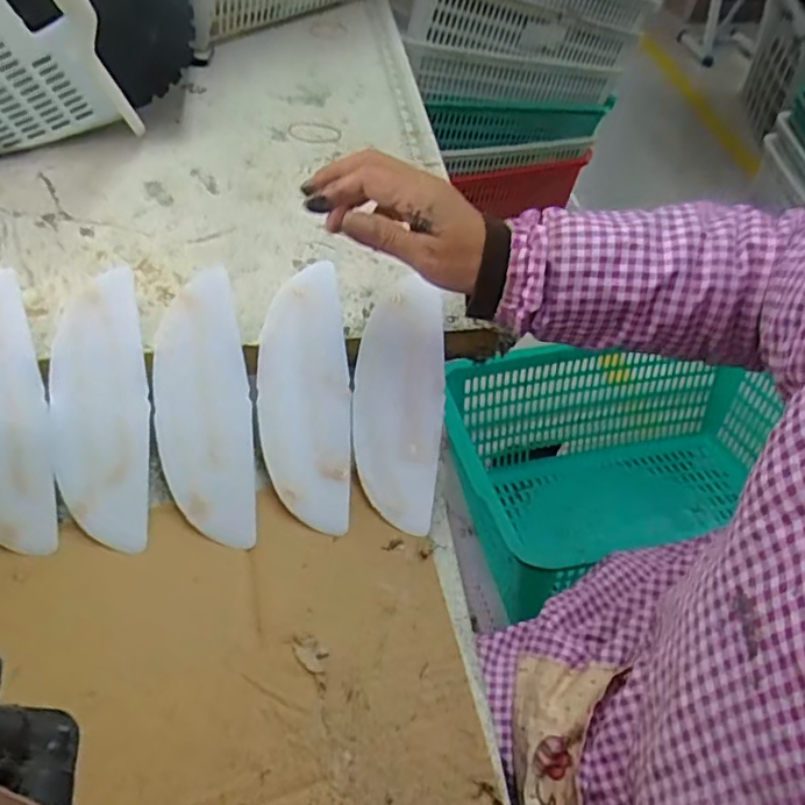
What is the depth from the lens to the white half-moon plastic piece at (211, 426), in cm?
52.9
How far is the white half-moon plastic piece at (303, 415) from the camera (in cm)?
54.0
